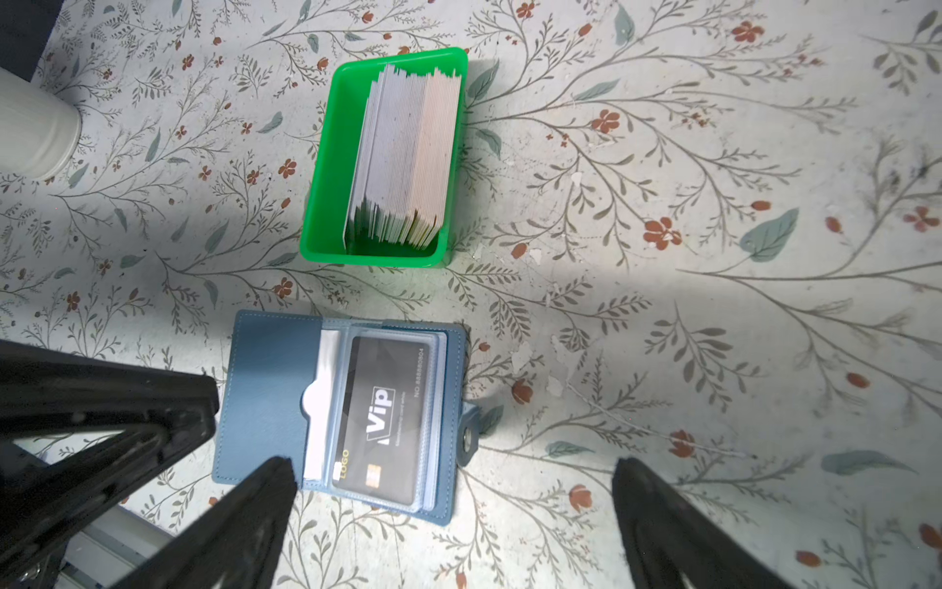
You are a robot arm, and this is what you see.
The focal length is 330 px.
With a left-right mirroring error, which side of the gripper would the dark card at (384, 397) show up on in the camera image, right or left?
right
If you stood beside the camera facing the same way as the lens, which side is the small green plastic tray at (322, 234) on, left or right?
left
